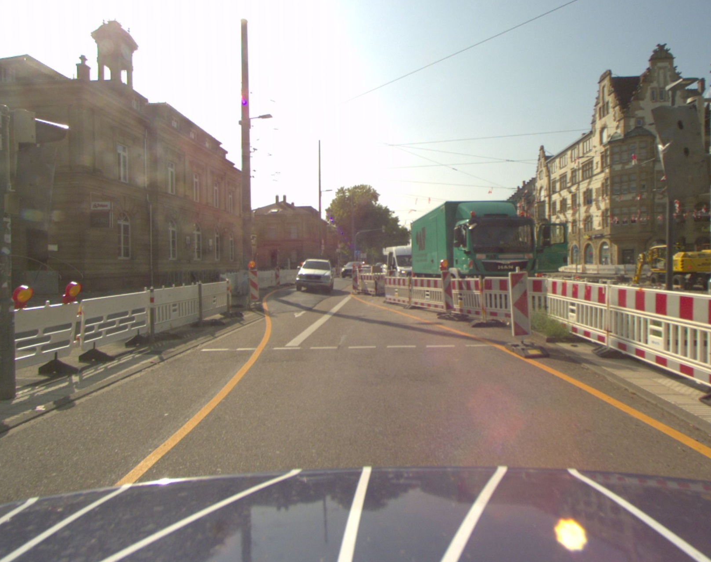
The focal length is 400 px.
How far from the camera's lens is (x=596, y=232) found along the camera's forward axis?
165 ft

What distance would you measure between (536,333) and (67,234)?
2161 centimetres

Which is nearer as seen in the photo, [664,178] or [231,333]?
[664,178]

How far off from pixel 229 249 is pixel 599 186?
45.4 m

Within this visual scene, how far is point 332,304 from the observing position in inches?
666

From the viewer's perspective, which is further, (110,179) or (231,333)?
(110,179)

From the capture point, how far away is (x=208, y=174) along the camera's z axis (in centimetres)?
3155

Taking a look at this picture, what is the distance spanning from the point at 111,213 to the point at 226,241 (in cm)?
1311

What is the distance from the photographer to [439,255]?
14.4 metres

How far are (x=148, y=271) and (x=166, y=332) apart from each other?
18226 millimetres

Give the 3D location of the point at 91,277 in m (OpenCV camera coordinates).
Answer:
(-13.14, -0.19, 20.32)

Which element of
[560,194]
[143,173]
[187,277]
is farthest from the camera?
[560,194]

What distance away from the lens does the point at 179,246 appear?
91.1 feet

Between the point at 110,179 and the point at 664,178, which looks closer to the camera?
the point at 664,178

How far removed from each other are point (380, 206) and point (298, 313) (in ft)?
219

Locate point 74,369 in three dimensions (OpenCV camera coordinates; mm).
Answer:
(-4710, 1466, 6912)

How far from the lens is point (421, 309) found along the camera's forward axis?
1282cm

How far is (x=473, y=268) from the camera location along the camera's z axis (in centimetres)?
1187

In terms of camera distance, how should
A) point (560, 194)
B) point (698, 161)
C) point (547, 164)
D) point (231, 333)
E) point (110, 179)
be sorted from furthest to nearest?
1. point (547, 164)
2. point (560, 194)
3. point (698, 161)
4. point (110, 179)
5. point (231, 333)

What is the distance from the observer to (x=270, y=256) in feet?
225

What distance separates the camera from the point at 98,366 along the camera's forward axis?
6.70 meters

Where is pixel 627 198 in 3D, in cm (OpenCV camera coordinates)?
(3055, -924, 4366)

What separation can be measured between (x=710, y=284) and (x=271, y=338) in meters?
30.4
